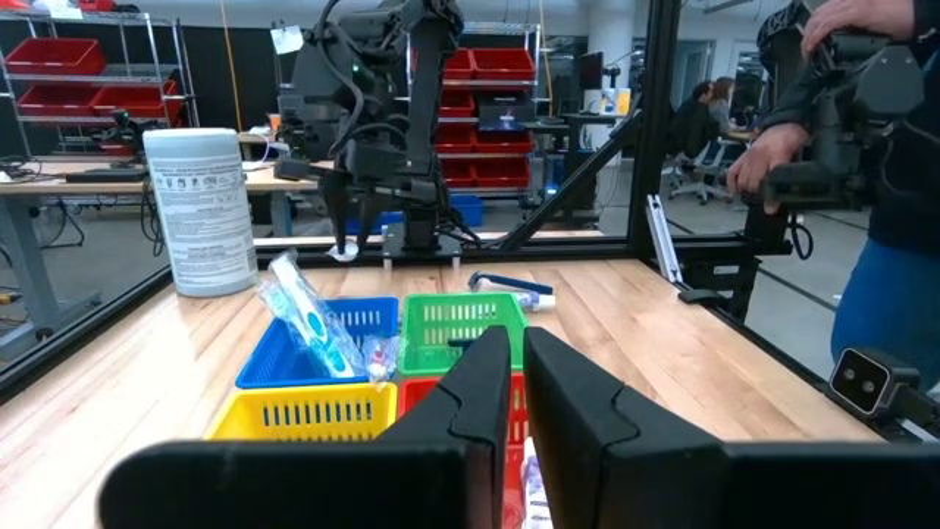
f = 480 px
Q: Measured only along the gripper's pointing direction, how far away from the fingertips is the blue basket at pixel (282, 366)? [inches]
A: 9.7 in
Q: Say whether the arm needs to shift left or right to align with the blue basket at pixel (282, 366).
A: Left
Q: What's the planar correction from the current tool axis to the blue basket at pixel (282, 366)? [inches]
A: 6.7 in to the left and 6.1 in down
